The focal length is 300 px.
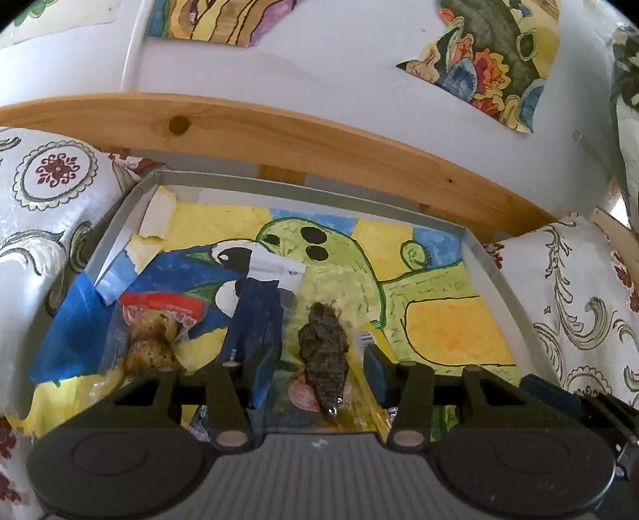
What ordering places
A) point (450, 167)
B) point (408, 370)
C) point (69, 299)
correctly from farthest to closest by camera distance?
1. point (450, 167)
2. point (69, 299)
3. point (408, 370)

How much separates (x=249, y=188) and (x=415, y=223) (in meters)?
0.184

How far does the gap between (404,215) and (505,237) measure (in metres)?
0.172

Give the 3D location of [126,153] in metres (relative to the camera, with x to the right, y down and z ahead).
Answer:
(-0.187, -0.106, 0.234)

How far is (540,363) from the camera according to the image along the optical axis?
0.204m

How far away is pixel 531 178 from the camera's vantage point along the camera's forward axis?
0.399 meters

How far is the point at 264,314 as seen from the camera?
19.5 centimetres

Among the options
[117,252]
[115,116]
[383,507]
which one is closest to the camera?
[383,507]

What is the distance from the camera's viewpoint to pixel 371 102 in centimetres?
31.8

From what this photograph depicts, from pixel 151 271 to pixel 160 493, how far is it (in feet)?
0.628

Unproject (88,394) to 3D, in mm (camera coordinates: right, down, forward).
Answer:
(-116, 65, 105)

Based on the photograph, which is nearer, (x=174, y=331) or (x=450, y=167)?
(x=174, y=331)

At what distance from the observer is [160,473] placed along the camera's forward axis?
0.143ft

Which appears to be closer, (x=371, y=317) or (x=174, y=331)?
(x=174, y=331)

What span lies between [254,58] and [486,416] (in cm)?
35.5

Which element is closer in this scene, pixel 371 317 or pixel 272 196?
pixel 371 317

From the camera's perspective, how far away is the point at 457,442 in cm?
5.2

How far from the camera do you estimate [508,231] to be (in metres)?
0.356

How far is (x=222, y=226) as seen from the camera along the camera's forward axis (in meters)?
0.259

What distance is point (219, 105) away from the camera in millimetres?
237

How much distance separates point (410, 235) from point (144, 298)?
26.8 cm

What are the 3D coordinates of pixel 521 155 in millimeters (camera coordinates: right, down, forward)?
(318, -171, 374)

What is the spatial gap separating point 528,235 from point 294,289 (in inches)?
11.15
